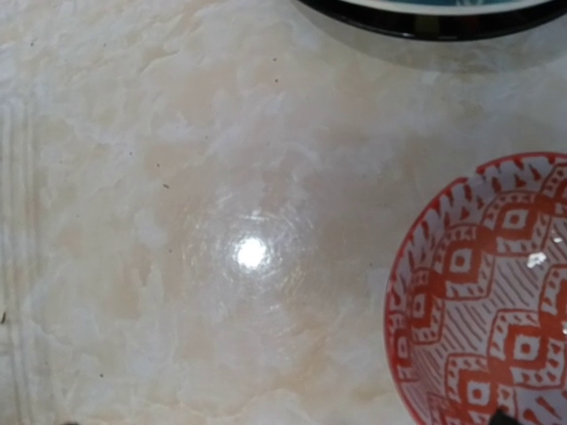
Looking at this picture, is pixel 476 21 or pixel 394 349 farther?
pixel 476 21

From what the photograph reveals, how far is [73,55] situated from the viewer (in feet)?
0.93

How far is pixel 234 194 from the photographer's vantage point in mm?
234

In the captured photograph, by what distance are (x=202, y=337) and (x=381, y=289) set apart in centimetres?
9.2

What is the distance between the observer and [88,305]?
240 mm

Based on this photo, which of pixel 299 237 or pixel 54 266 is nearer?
pixel 299 237

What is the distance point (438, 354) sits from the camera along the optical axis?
0.580 ft

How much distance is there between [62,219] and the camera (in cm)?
25.6

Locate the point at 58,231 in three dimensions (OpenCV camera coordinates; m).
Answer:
(-0.132, 0.011, 0.255)

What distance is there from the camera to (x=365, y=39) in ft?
0.77

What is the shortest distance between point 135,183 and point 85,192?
0.113 feet

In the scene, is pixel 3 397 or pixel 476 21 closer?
pixel 476 21

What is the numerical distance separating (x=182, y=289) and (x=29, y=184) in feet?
0.43

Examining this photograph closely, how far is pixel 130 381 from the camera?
225 millimetres

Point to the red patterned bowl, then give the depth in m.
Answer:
(487, 301), 0.185 m

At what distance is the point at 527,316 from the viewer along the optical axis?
0.18 meters

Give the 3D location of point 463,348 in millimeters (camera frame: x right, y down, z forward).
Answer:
(78, 58, 179)

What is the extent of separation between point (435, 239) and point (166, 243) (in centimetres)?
13.8
